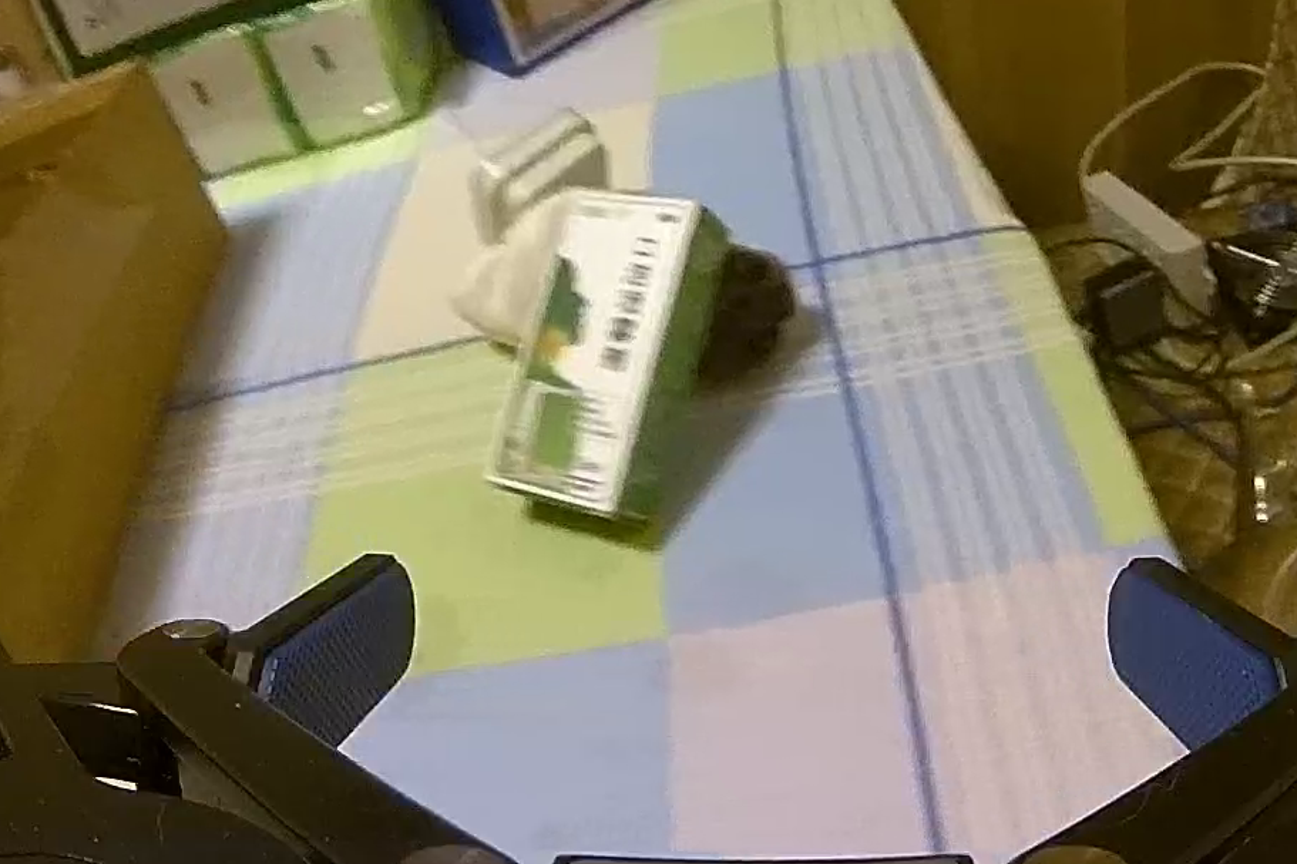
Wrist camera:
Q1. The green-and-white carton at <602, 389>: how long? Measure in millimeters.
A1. Around 114 mm

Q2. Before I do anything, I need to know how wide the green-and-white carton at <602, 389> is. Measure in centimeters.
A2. Around 6.2 cm

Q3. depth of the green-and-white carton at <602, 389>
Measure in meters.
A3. Around 0.365 m

